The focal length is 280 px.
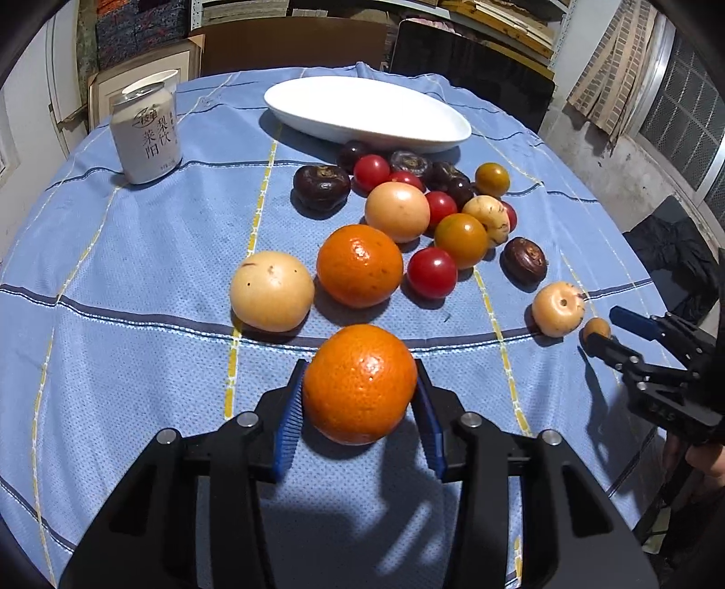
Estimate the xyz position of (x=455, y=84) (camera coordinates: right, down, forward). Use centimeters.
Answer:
(46.9, -104.0, 99.6)

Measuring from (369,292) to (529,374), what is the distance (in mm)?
118

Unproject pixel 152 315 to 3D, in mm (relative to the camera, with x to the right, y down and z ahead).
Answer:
(-121, 10, 130)

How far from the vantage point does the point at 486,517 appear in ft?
0.135

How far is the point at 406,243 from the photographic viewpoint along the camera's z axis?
19.2cm

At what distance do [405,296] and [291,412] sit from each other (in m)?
0.104

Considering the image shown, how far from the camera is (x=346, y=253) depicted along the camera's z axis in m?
0.131

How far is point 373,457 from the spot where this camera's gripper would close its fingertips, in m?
0.043

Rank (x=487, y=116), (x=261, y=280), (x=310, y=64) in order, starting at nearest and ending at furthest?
(x=261, y=280) < (x=487, y=116) < (x=310, y=64)

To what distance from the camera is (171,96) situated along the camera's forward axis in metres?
0.156

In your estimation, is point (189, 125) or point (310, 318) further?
point (189, 125)

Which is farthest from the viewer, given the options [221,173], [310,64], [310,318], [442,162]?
[310,64]

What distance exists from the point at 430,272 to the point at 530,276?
9.5 centimetres

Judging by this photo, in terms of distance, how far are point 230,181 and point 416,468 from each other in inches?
9.57

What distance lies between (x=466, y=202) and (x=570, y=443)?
7.70 inches

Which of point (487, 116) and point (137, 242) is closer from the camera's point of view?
point (137, 242)

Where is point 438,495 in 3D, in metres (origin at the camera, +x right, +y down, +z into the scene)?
(0.039, 0.095, 0.106)

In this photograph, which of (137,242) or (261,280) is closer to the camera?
(261,280)

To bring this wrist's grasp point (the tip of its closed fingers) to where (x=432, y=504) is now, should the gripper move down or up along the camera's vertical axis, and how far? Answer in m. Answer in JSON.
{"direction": "down", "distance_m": 0.064}

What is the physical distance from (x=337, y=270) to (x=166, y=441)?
102 mm

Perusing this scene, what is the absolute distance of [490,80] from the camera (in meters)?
0.966

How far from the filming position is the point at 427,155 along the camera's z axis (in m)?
0.276

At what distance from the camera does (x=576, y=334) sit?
0.578ft

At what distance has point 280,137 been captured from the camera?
246 millimetres

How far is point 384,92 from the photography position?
0.351m

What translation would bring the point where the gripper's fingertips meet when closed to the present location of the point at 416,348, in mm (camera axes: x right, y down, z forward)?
(32, -7, 20)

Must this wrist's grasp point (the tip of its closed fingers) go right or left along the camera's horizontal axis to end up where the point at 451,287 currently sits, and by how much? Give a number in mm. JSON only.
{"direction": "right", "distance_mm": 54}
